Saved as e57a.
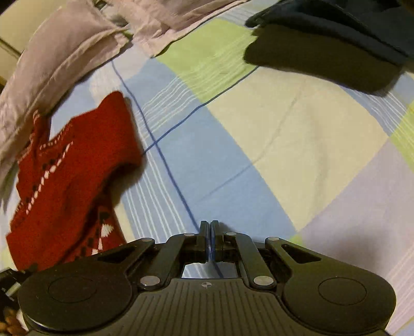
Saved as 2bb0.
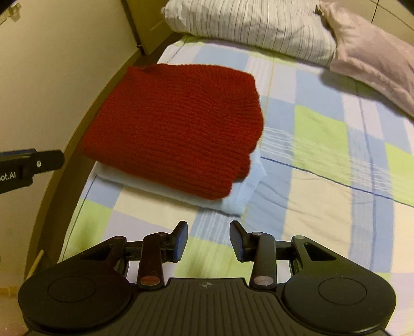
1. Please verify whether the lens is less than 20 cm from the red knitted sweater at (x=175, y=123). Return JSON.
{"estimate": false}
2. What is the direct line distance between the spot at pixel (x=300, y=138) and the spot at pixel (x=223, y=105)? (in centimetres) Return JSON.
{"estimate_cm": 17.5}
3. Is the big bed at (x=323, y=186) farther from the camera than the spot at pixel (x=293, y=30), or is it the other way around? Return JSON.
{"estimate": "spot at pixel (x=293, y=30)"}
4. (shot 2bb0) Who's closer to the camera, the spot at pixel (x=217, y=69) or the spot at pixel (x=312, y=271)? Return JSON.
{"estimate": "spot at pixel (x=312, y=271)"}
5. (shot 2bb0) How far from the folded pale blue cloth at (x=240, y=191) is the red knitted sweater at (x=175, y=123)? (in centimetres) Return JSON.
{"estimate_cm": 13.9}
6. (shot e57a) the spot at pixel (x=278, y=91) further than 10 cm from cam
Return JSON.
{"estimate": true}
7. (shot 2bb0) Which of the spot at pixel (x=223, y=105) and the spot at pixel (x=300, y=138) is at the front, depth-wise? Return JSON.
{"estimate": "spot at pixel (x=223, y=105)"}
